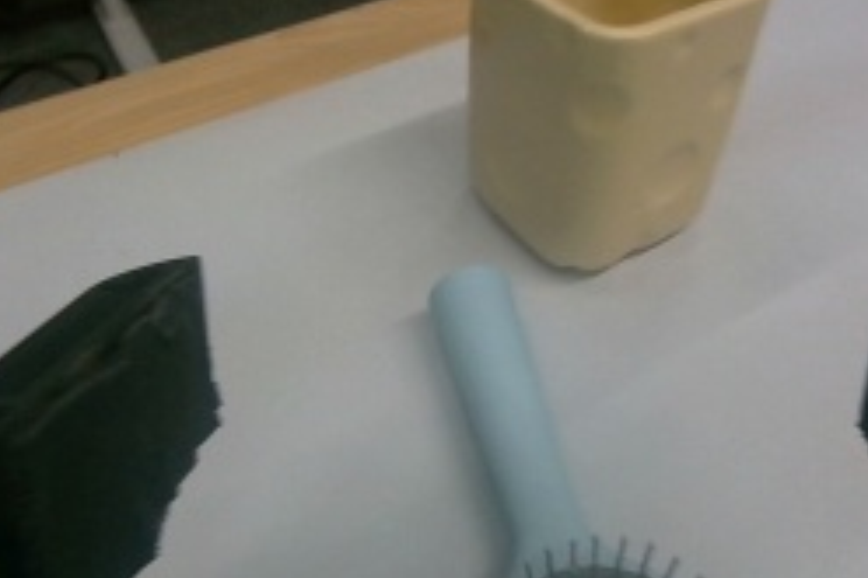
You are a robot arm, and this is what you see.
Looking at the cup and the handle, which would measure shorter in length if you took a ruler to it? handle
i want the handle near (470, 303) where the cup near (621, 1) is. how far left/right, up/down and forward/back in camera terms? Report lengths in centimeters. Use signs: + is right and up and forward. [6.1, 12.1, 4.0]
